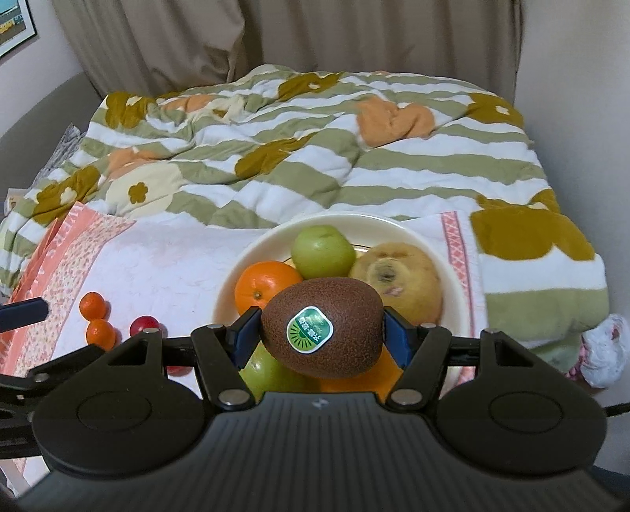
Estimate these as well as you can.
Input: closer to camera: point (291, 101) or point (214, 249)?
Output: Should be point (214, 249).
Input: Point (187, 423) and point (314, 107): which of them is farther from the lens?
Output: I think point (314, 107).
Input: Compare the depth of point (167, 84) and point (490, 176). Which is farther?
Output: That's point (167, 84).
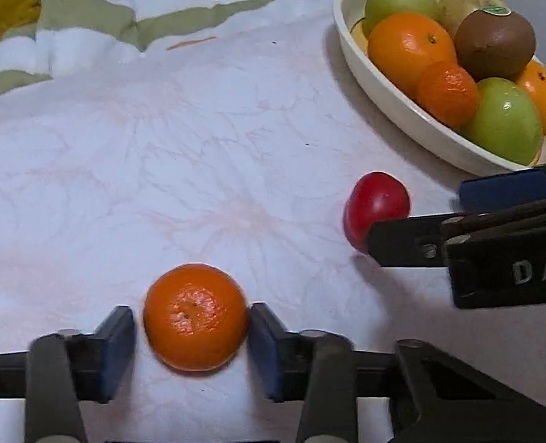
Input: closer to camera: point (444, 316) or point (108, 79)?
Output: Should be point (444, 316).
Input: Point (346, 185) and point (35, 320): which of them is farther from the lens?
Output: I think point (346, 185).
Input: Compare the depth of point (512, 257) and point (372, 58). Which is farther?
Output: That's point (372, 58).
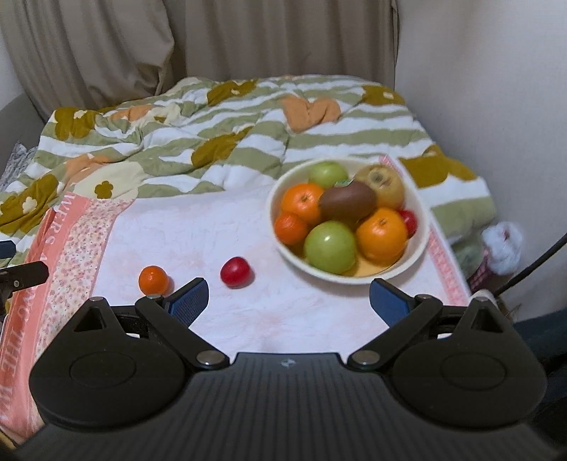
Input: closer to camera: point (96, 49) or point (297, 307)?
Output: Should be point (297, 307).
Input: Point (452, 125) and point (326, 315): which of them is farther from the lens?
Output: I think point (452, 125).
Input: Compare the depth of point (275, 55) and point (84, 136). Which is farther?
Output: That's point (275, 55).
